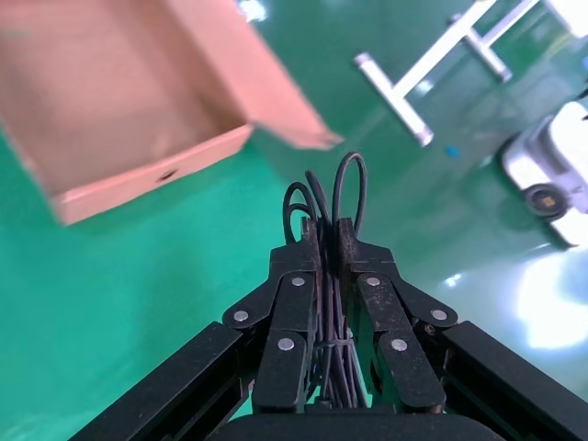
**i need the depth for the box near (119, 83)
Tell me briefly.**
Roughly 15.6 inches.

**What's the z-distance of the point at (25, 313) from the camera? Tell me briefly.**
Estimated at 11.3 inches.

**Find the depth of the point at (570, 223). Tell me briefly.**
Roughly 68.3 inches.

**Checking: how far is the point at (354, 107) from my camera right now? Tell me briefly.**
The camera is 64.0 inches from the point at (354, 107).

